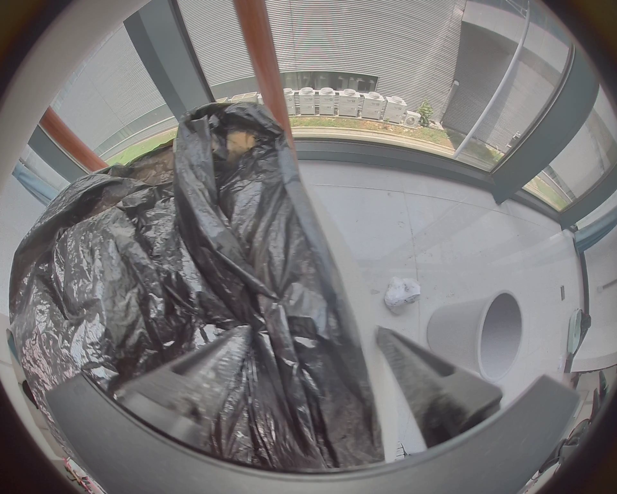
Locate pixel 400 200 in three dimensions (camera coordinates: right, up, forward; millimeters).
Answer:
(361, 184, 594)

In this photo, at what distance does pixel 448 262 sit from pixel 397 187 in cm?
35.4

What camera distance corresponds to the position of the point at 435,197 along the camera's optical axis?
59.3cm

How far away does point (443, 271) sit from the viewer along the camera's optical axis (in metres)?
0.501

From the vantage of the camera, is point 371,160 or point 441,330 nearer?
point 441,330

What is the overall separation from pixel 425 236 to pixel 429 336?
13.94 inches

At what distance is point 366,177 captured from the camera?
631 mm

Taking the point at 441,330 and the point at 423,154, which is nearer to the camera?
the point at 441,330

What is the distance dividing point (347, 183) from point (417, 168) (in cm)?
33.8

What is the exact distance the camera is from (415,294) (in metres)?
0.485

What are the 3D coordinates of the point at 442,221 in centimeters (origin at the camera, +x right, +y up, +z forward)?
(54.0, 10.2, 55.9)

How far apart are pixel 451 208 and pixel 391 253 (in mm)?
386

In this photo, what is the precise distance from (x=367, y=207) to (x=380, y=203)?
0.057 meters

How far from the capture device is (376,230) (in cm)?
56.0

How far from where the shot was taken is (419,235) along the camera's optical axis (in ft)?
1.792

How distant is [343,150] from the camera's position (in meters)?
0.609

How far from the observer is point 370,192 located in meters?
0.608

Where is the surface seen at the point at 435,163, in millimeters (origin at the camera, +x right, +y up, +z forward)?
(566, 374, 589)

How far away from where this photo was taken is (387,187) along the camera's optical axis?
0.615m

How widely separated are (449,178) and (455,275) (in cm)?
46.8
